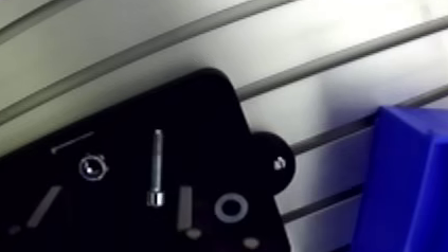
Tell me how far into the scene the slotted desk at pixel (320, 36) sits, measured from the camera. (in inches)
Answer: Maybe 9.5 in.
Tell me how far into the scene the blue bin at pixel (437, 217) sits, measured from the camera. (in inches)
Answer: Maybe 11.7 in.
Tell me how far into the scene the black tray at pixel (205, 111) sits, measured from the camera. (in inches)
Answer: Maybe 9.7 in.
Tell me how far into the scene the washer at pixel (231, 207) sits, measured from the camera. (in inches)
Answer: Maybe 10.9 in.
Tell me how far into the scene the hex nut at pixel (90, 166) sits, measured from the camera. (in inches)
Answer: Maybe 10.3 in.
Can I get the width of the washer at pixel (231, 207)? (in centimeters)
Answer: About 2.3 cm.
